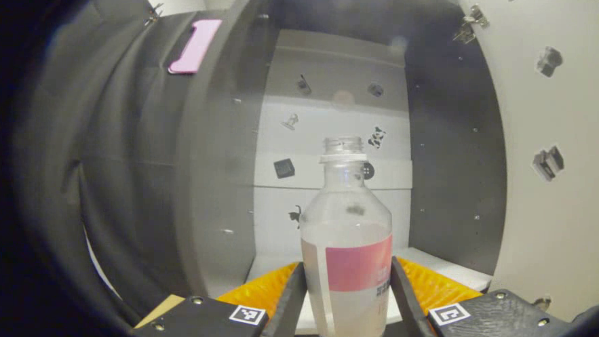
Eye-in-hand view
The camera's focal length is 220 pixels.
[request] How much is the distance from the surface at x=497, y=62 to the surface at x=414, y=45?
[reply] It comes to 12.8 in.
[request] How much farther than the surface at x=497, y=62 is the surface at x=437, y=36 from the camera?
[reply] 6.0 in.
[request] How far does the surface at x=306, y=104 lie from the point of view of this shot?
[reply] Roughly 19.0 in.
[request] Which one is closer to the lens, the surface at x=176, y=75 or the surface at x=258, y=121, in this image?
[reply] The nearer one is the surface at x=258, y=121.
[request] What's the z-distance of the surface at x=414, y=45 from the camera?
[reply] 17.3 in or so.
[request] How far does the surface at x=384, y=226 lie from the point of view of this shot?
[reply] It's roughly 4.3 in from the lens.
